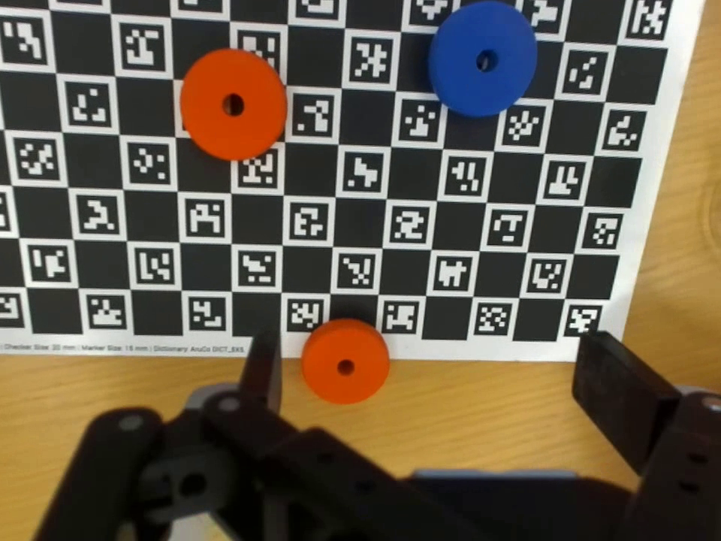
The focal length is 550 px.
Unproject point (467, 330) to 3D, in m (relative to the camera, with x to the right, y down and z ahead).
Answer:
(0.045, 0.026, 0.239)

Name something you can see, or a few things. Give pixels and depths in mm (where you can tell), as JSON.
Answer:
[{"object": "blue ring", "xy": [460, 67]}, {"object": "checkered marker board", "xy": [481, 349], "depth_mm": 242}]

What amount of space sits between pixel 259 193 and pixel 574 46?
12.7cm

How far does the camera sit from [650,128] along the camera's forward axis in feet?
0.722

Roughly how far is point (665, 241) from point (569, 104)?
0.267 ft

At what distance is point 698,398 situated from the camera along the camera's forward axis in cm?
12.2

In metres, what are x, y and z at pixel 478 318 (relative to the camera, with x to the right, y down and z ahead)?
(0.050, 0.020, 0.238)

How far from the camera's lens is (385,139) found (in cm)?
20.8

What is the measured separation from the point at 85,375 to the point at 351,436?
0.121 meters

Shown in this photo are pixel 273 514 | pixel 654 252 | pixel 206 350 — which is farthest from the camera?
pixel 654 252

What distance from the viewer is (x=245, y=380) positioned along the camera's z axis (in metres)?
0.124

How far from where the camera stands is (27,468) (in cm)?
23.8

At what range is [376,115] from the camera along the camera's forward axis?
205 millimetres

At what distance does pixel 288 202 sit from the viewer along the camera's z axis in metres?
0.211

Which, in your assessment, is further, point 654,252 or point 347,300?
point 654,252

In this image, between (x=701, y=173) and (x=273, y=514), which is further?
(x=701, y=173)

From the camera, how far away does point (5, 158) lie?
0.193 metres

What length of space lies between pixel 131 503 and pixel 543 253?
0.619 feet
